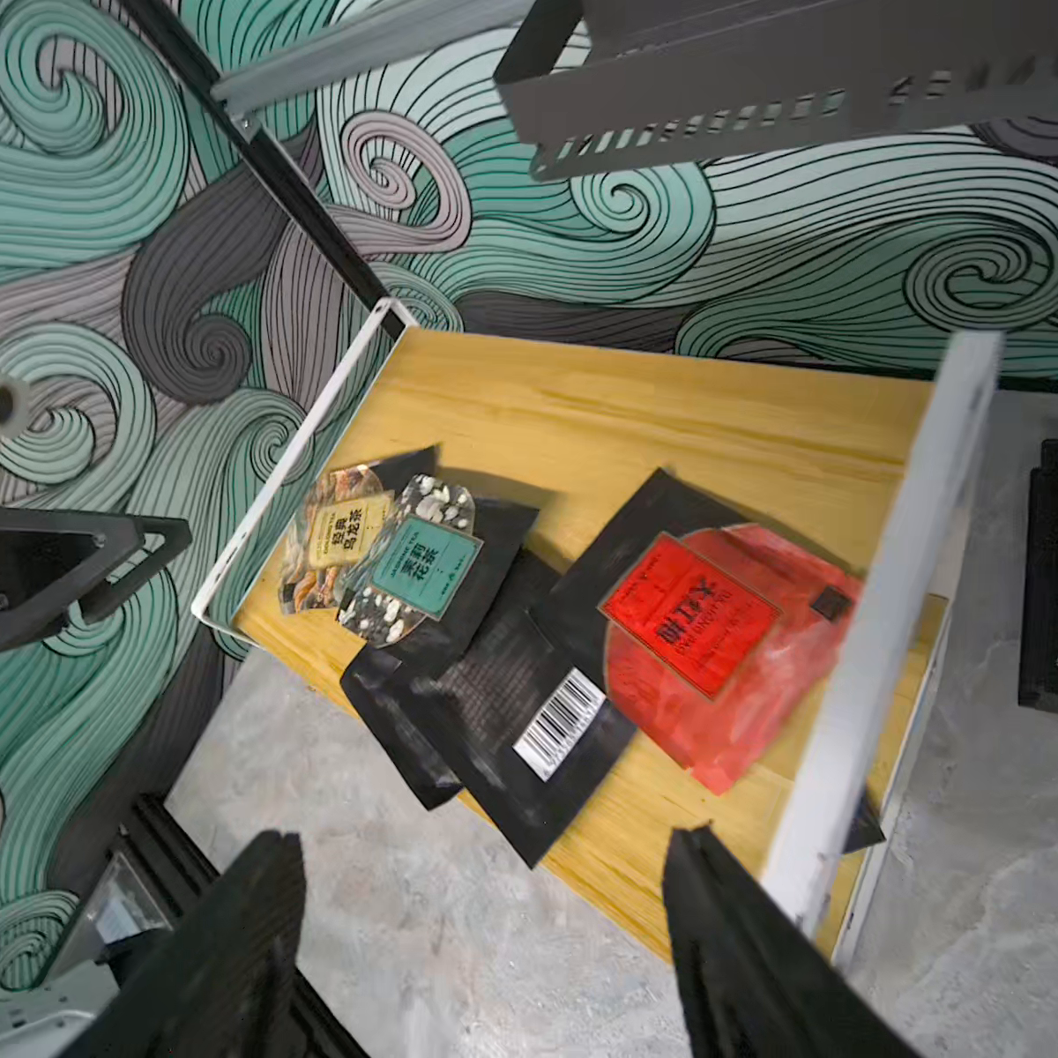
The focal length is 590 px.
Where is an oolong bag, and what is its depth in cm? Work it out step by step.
Pixel: (347, 501)
Edges: (281, 605), (388, 456)
Size in pixels = √((388 - 281)² + (605 - 456)²) = 183 px
True size ≈ 9.2 cm
Depth = focal length × true size / size in pixels = 590 × 9.2 / 183 = 29.7 cm
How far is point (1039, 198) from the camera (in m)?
0.409
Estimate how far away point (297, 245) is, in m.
0.803
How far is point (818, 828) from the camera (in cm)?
14.7
